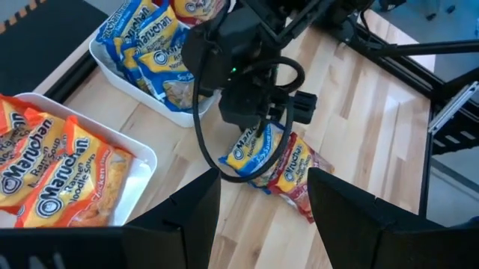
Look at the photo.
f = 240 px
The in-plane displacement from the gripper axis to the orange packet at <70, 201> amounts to 21.0 cm to the left and 11.1 cm down.
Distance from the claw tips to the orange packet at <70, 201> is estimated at 27.6 cm.
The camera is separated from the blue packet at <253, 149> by 41.3 cm.
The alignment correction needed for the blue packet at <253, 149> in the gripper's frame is 0.8 cm to the right and 10.5 cm down.
